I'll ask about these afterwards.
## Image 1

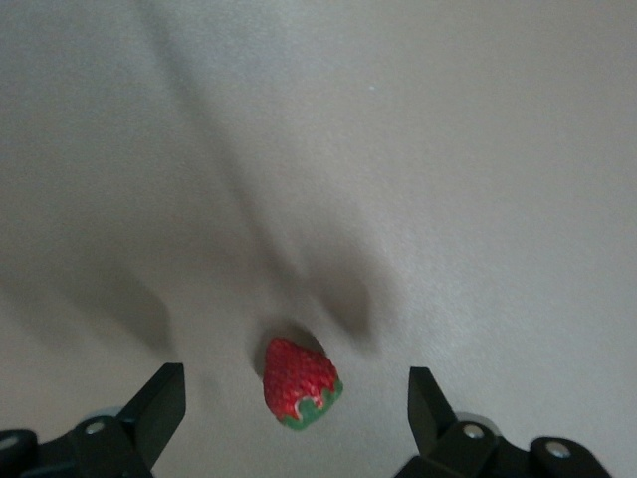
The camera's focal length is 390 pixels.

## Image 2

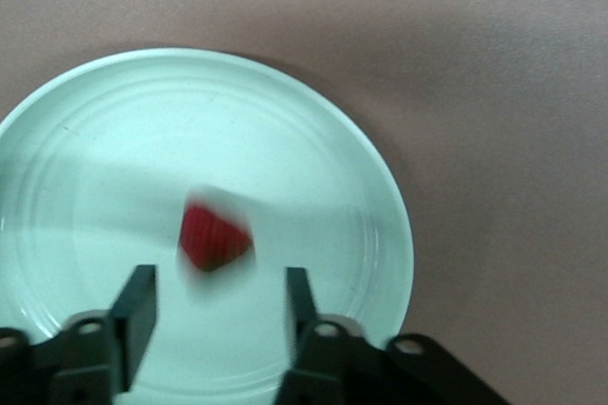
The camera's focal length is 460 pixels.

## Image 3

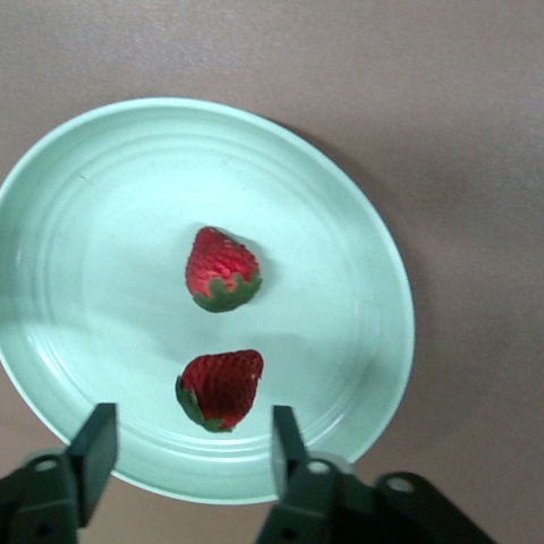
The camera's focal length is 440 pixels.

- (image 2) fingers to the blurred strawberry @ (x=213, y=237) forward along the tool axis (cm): 3.8
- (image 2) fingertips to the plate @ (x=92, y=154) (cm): 9.2
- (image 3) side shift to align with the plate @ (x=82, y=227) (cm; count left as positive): 5.6
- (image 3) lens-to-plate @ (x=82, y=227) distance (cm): 21.0
